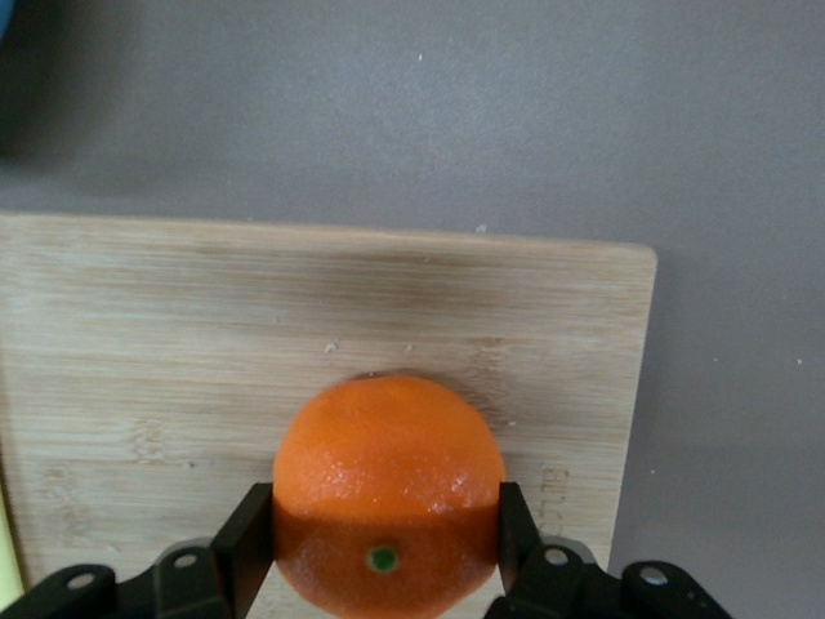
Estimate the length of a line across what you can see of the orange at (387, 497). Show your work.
True size ≈ 6.4 cm
Edge pixels: (273, 497), (498, 497)
Size in pixels = 498 - 273 = 225 px
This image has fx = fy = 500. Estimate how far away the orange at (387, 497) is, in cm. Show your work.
Distance from the camera = focal length · true size / size in pixels = 500 · 6.4 / 225 = 14.2 cm
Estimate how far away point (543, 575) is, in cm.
10.4
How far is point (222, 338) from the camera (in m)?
0.176
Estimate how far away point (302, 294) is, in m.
0.173
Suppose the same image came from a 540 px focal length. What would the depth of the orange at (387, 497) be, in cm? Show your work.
Distance from the camera = focal length · true size / size in pixels = 540 · 6.4 / 225 = 15.4 cm
